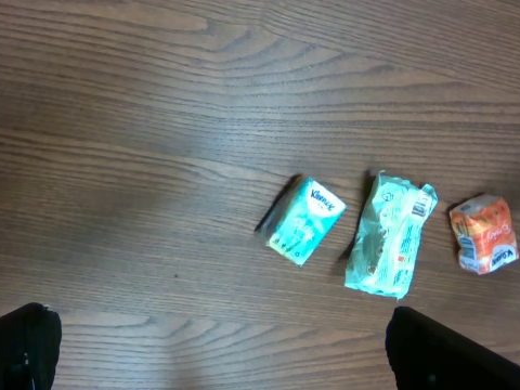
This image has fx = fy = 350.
Looking at the image, is the teal packet at <400, 205> situated on the gripper's left or right?
right
How far are the pincers' tips from the black barcode at <465, 242> in millimetres? A rough figure will do. Digits only.
387
How far away along the pointing direction is the teal packet at <400, 205> from the gripper fingertips in millimetres? A rough figure will do. Digits only.
233
